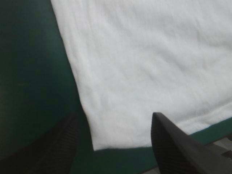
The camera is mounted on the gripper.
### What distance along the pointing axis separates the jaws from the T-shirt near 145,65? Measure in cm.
Around 8.3 cm

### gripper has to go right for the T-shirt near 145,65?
Yes

